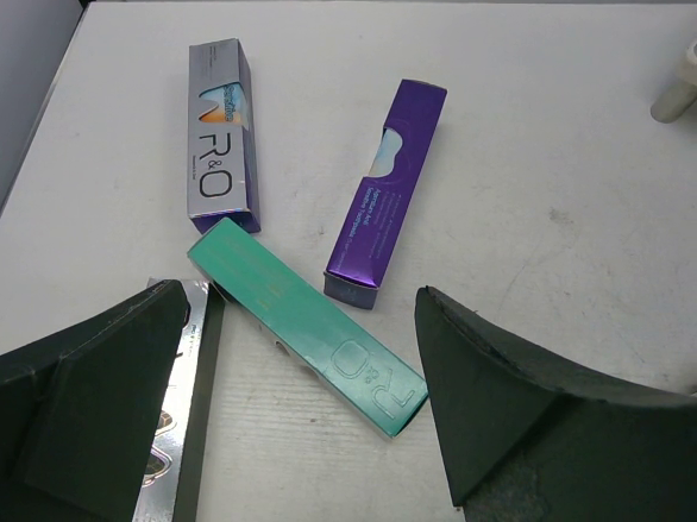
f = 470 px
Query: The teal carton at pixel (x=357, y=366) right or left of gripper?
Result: right
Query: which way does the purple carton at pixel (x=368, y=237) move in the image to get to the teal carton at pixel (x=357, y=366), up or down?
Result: down
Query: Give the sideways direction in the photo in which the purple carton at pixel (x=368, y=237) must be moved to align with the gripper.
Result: left
